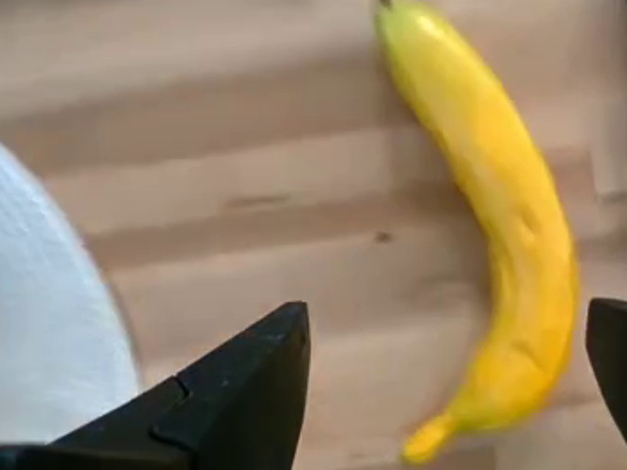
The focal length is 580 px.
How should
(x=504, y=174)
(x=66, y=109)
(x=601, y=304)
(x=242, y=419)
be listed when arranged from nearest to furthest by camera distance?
(x=242, y=419) → (x=601, y=304) → (x=504, y=174) → (x=66, y=109)

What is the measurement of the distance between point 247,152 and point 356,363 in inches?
4.19

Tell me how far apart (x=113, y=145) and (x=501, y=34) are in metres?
0.180

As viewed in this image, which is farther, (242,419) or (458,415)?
(458,415)

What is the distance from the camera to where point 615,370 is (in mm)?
90

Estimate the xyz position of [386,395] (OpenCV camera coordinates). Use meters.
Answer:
(0.034, 0.073, 0.261)

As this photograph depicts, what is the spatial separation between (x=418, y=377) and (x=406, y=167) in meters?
0.095

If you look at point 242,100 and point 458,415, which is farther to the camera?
point 242,100

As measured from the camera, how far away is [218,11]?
0.870 feet

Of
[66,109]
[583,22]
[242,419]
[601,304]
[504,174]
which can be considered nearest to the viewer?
[242,419]

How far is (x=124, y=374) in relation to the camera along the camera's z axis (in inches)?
10.72

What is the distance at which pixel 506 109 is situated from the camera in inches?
8.69

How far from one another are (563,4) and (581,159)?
0.070 m

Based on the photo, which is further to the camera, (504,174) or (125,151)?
(125,151)

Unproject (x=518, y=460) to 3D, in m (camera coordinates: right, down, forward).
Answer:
(0.093, 0.102, 0.253)

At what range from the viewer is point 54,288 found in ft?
0.900

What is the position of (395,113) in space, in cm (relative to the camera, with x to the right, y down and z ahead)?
(3.7, -5.4, 25.6)

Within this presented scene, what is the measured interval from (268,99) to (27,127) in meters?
0.108

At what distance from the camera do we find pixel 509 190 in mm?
216

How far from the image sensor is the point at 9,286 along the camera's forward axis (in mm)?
277

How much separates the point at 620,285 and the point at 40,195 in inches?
10.25

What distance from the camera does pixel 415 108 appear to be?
9.20 inches

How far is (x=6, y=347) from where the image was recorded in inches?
10.94
